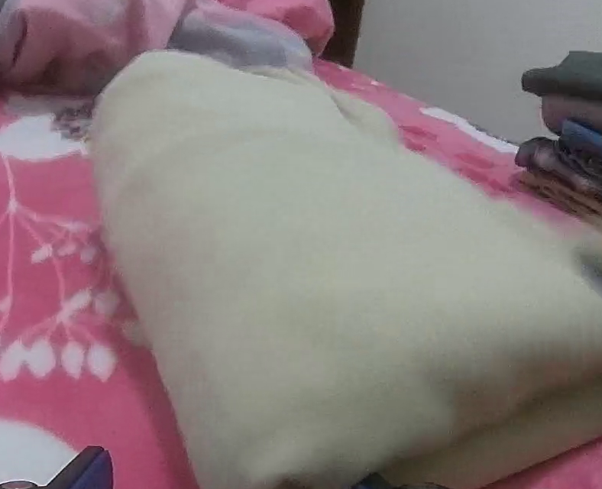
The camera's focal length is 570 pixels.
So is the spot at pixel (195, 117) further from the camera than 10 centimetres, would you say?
Yes
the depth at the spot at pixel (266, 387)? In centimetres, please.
12.1 centimetres
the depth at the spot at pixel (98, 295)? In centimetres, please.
24.1 centimetres
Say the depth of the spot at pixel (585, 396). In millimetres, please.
173 millimetres
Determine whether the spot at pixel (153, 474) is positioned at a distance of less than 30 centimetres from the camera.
Yes
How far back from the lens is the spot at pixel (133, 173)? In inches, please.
7.5 inches
